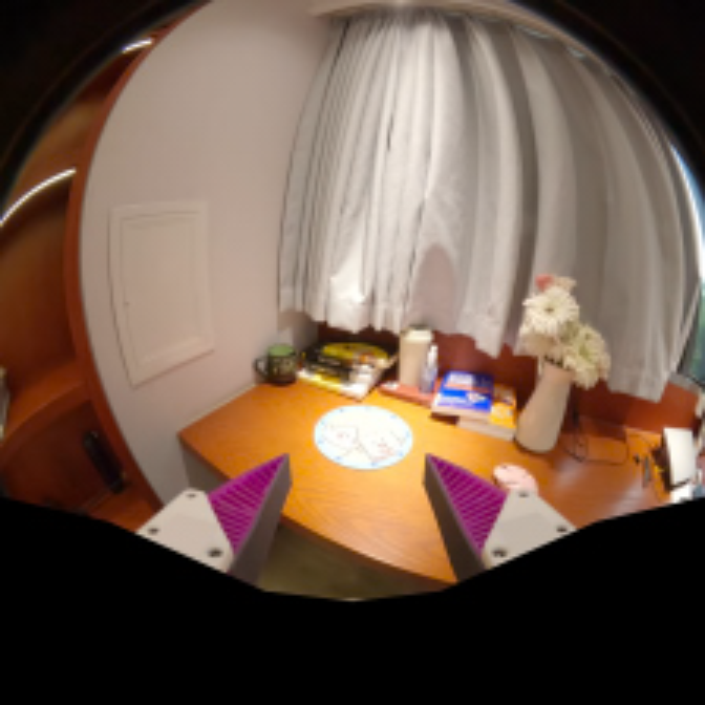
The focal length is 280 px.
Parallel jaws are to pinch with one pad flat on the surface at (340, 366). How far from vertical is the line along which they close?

About 53 deg

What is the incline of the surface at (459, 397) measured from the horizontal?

About 6 deg

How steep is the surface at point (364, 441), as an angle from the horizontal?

About 1 deg

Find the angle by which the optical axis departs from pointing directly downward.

About 67 deg

